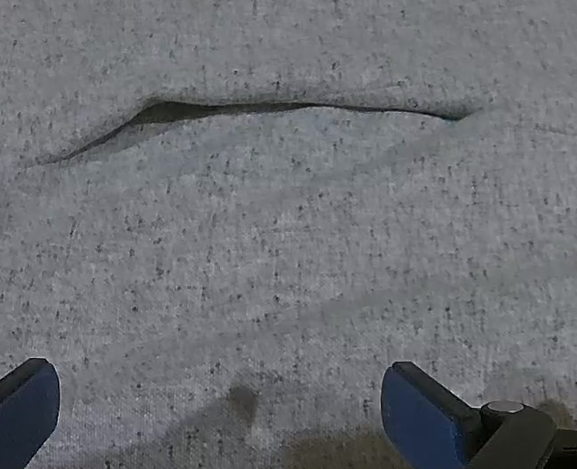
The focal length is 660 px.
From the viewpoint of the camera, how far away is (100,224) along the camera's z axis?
0.729 feet

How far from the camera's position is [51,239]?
0.714ft

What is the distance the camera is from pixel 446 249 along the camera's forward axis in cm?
22.3

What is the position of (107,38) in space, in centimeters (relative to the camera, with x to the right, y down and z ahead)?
(-7.9, -8.7, 27.9)

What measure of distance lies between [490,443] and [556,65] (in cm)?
24.3

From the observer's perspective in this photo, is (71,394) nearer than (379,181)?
Yes

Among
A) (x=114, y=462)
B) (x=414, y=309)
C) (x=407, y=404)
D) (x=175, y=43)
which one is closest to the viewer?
(x=407, y=404)

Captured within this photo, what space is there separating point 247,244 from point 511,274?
9.1 cm

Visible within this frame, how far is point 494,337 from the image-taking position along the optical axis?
20.3 centimetres

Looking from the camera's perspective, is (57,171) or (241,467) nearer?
(241,467)

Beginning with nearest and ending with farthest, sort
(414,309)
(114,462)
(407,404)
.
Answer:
1. (407,404)
2. (114,462)
3. (414,309)

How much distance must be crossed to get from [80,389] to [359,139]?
13.7cm

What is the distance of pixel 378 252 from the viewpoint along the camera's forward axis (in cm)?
22.1

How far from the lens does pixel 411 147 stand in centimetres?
24.8

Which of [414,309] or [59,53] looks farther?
[59,53]

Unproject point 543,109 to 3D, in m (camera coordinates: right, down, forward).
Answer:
(0.108, -0.052, 0.262)

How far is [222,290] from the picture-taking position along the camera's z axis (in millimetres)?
210

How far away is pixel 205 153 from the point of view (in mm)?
242

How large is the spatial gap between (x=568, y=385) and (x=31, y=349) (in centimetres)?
17.0

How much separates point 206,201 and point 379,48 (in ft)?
0.353

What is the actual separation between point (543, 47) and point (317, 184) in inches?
5.74

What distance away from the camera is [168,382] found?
190mm

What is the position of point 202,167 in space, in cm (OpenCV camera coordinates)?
(-3.1, -2.4, 23.8)
